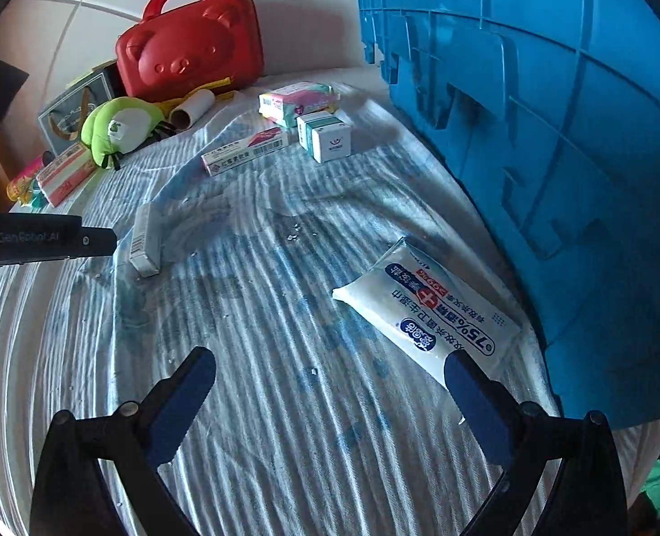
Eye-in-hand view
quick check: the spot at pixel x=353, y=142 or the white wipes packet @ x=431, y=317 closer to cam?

The closer one is the white wipes packet @ x=431, y=317.

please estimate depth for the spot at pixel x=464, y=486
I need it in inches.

It's 4.0 inches away.

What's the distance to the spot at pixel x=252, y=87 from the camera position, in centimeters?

Depth: 47.5 centimeters.

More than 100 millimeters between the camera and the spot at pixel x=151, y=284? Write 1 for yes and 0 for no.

1

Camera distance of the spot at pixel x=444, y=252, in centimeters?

Roughly 19.3 centimeters from the viewpoint.

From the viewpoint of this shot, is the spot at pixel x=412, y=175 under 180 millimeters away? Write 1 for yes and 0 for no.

0

